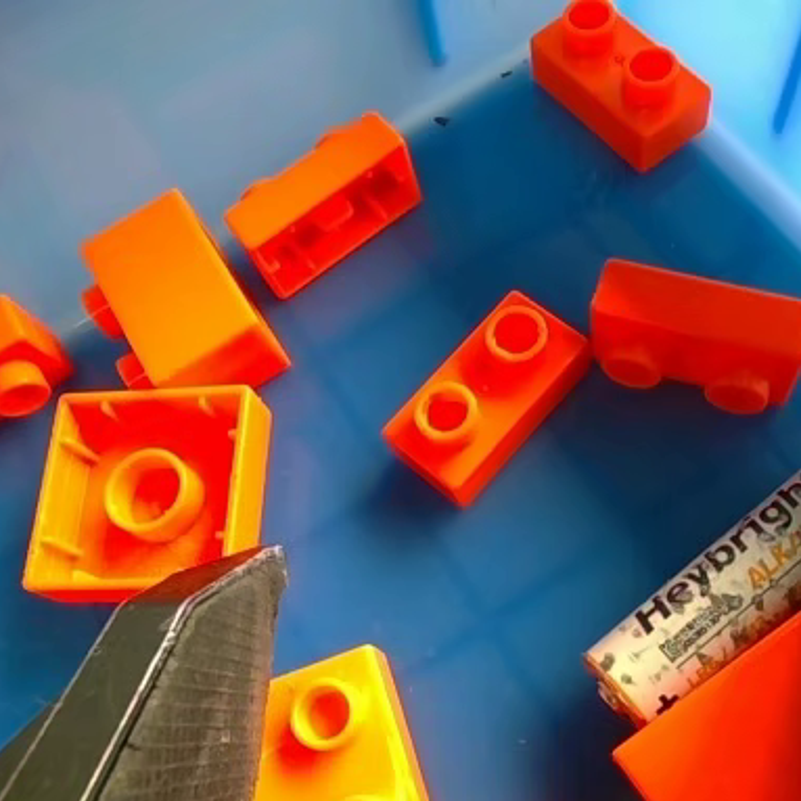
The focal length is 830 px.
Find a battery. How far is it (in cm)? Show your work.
Pixel: (772, 563)
Opposite edges: (713, 542), (781, 622)
Span in pixels = sqrt((781 - 713)^2 + (622 - 542)^2) = 105 px
Actual span: about 1.4 cm
Depth = focal length * actual span / span in pixels = 830 * 1.4 / 105 = 11.1 cm
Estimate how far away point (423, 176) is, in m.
0.152
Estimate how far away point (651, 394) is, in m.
0.135
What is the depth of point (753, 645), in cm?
10.7
